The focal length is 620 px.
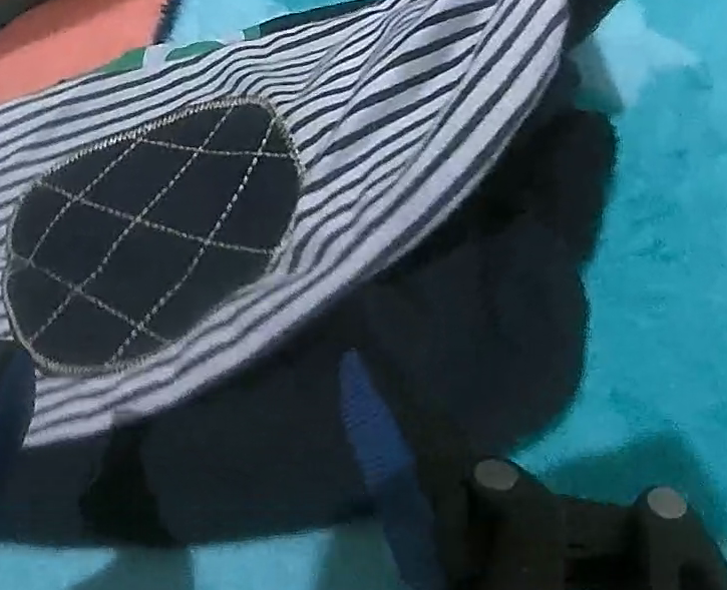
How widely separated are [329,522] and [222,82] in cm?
14.2

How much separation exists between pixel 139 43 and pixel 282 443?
0.18 metres

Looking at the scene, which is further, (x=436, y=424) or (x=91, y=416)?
(x=91, y=416)

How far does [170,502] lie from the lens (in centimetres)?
13.9

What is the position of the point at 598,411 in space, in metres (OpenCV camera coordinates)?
(0.057, 0.028, 0.138)

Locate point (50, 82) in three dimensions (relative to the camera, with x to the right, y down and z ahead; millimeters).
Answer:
(-135, -92, 233)

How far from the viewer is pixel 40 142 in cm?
19.9

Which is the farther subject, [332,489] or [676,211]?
[676,211]

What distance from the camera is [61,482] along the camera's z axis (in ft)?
0.47

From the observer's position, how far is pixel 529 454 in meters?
0.14

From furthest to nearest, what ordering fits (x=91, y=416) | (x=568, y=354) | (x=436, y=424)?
(x=91, y=416) → (x=568, y=354) → (x=436, y=424)

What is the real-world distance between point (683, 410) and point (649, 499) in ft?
0.20

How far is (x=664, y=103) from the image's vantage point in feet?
0.56

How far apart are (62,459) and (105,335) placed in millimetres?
38

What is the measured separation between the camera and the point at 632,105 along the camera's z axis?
17.2cm

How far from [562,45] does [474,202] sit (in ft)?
0.14

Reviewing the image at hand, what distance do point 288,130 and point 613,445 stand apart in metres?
0.12

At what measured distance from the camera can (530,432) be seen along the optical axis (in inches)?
5.09

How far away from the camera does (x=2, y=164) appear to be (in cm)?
19.7

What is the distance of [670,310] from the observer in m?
0.14

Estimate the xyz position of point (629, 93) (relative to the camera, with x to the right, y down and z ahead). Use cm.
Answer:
(8.6, -5.7, 17.4)

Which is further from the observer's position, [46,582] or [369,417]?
[46,582]

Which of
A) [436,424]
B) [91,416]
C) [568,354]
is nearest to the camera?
[436,424]
